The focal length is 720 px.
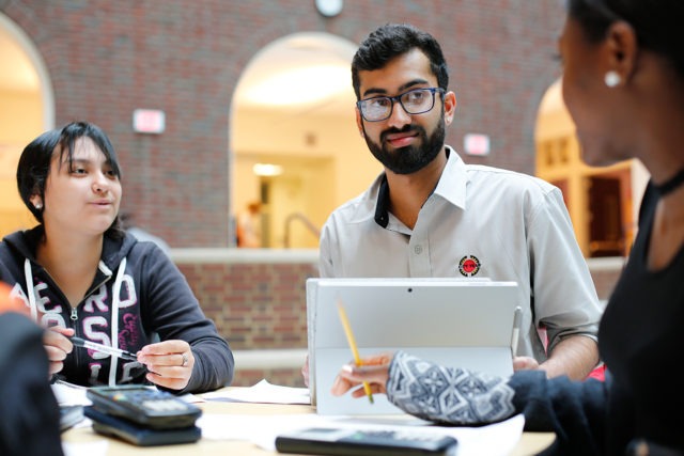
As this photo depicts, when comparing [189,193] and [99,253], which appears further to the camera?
[189,193]

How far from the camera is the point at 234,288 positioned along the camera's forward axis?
21.7 ft

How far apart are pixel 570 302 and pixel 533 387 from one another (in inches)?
26.8

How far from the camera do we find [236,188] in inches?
509

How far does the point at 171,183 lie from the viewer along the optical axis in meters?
7.05

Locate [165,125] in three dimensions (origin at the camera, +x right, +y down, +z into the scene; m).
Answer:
(-1.74, -1.01, 7.06)

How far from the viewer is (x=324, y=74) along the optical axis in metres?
9.87

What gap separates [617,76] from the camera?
956 millimetres

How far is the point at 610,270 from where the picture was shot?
26.8 ft

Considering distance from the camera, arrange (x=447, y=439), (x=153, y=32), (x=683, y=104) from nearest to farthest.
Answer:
(x=683, y=104), (x=447, y=439), (x=153, y=32)

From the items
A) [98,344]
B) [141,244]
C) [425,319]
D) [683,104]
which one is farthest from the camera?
[141,244]

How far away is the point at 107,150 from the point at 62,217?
25 cm

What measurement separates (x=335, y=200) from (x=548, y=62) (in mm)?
5266

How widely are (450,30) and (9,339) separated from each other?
8122 millimetres

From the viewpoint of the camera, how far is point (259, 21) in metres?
7.47

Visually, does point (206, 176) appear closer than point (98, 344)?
No

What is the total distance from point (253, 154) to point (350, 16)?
5.43 meters

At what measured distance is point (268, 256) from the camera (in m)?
6.73

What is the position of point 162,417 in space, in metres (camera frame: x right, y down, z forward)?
(-0.30, 0.32, 1.21)

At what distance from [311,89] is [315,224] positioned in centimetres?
346

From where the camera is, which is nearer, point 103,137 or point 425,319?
point 425,319

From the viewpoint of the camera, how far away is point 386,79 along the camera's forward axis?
79.9 inches

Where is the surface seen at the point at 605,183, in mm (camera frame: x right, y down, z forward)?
(4669, -796, 12742)
